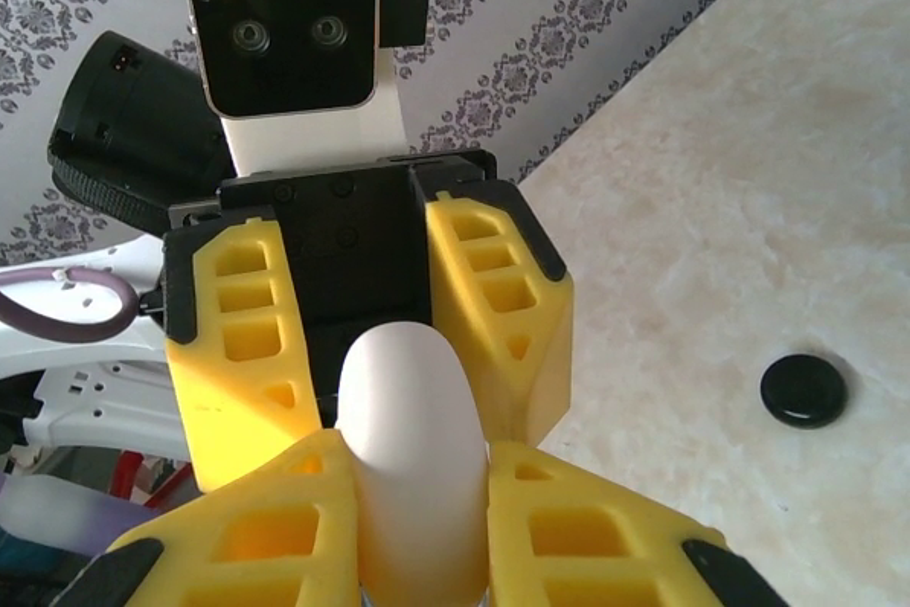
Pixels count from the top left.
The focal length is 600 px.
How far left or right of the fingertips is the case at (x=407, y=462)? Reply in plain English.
For the fingers to line up with the case at (x=407, y=462), the hand should shift 0.1 inches left.
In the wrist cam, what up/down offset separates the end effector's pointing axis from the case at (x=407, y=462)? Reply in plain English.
Looking through the wrist camera, the vertical separation between the gripper's forward line and the case at (x=407, y=462) is 0.5 inches up.
